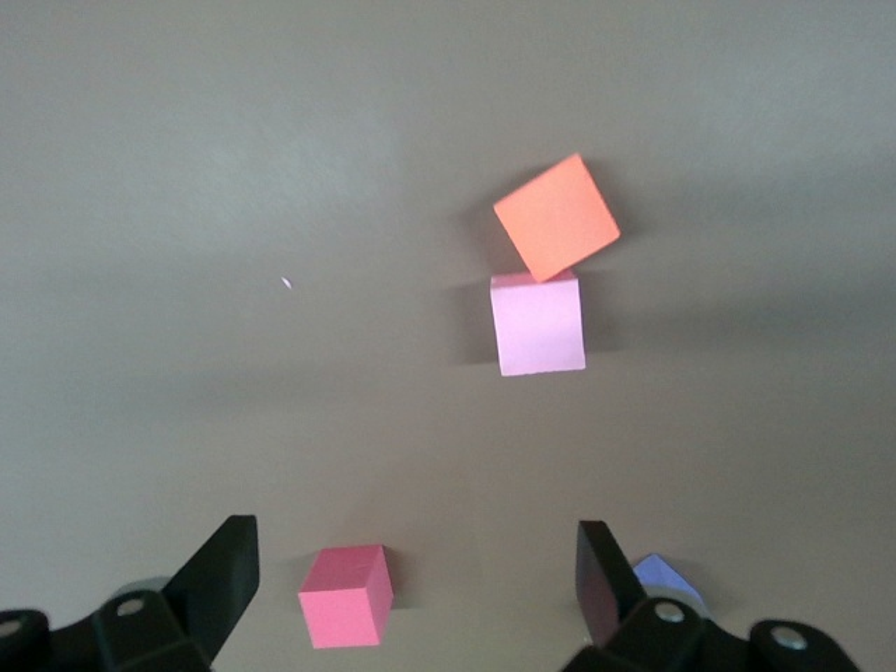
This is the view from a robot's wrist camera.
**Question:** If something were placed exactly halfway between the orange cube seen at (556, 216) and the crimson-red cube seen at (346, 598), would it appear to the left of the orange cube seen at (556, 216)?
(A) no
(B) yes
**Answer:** (B)

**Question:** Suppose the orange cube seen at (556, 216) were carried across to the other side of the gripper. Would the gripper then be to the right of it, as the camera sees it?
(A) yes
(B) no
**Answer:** (A)

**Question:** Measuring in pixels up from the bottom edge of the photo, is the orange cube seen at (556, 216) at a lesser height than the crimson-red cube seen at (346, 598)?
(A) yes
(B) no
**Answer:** (B)

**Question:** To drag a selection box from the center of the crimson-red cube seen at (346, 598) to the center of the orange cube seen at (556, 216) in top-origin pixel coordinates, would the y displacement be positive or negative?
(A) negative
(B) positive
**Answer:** (A)

